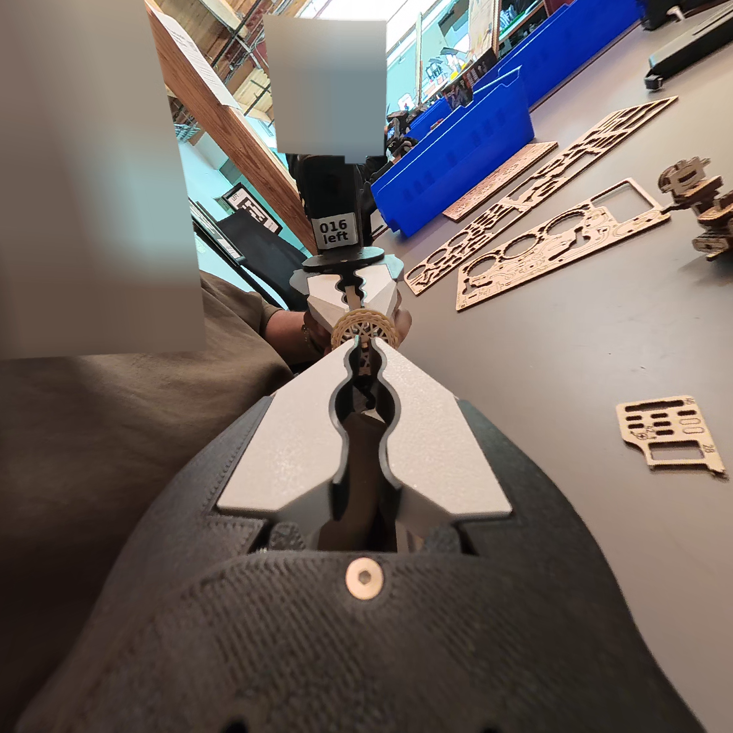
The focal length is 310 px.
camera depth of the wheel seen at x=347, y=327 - 6.0 inches.
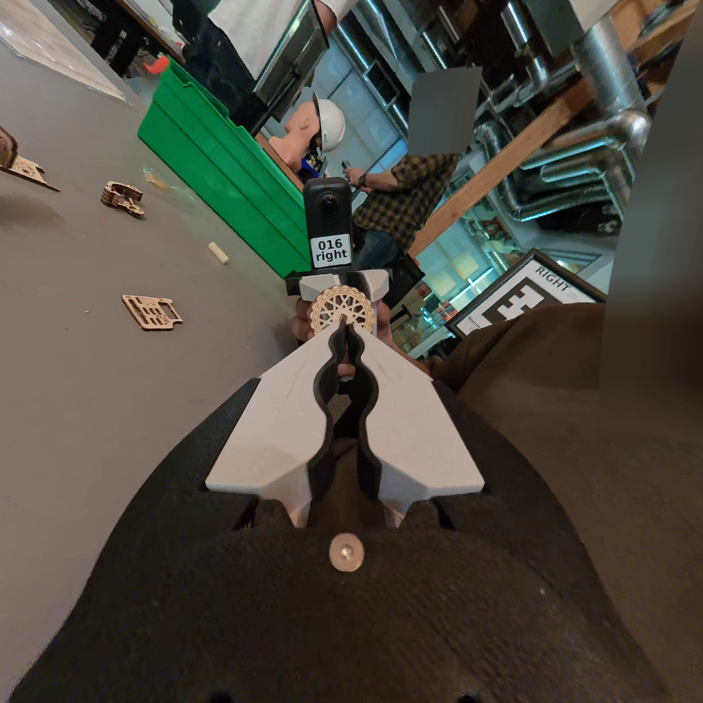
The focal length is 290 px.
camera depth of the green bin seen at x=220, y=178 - 16.4 inches.
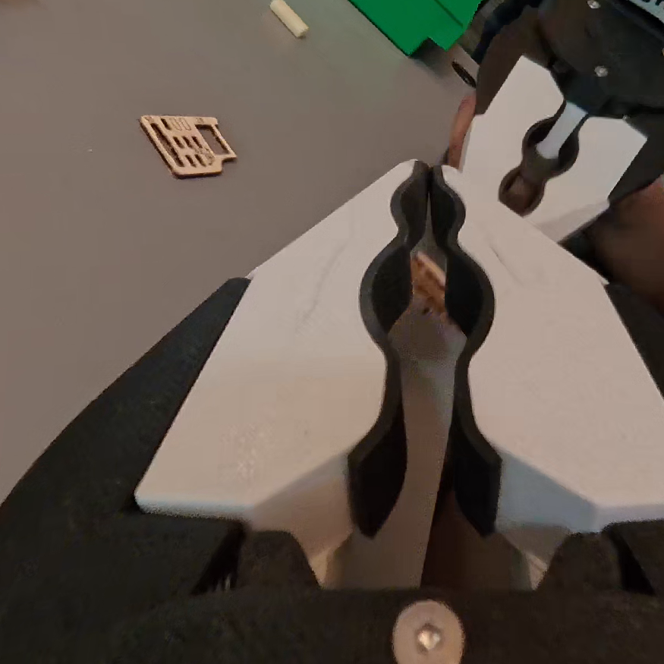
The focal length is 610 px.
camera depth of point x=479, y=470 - 3.0 inches.
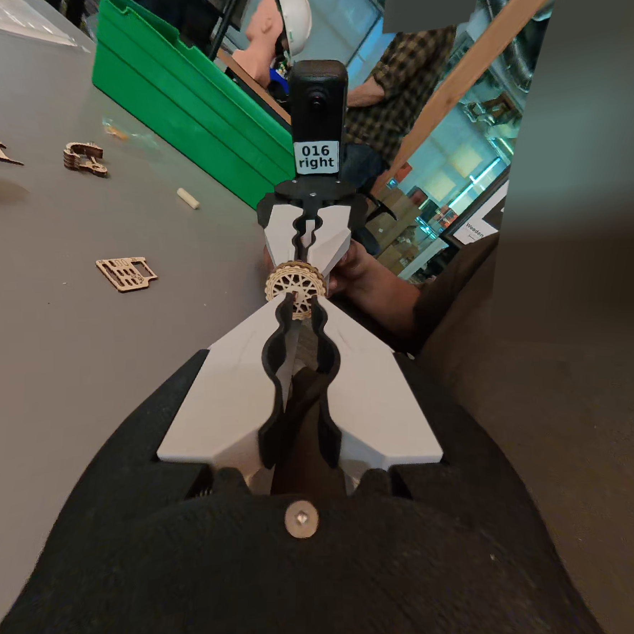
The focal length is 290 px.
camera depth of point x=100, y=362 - 5.9 inches.
